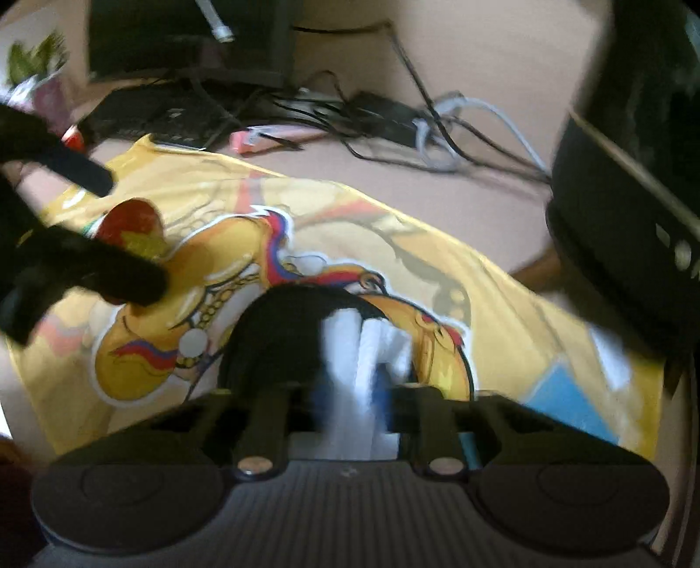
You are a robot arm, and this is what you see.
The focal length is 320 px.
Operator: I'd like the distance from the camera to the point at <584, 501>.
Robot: approx. 3.5 centimeters
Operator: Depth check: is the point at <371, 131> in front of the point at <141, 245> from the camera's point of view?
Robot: no
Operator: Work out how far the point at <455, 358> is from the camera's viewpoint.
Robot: approx. 20.2 centimeters
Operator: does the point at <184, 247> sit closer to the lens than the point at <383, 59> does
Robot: yes
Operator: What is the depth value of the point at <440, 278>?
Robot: approx. 24.4 centimeters
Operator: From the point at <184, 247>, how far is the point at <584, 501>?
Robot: approx. 28.8 centimeters
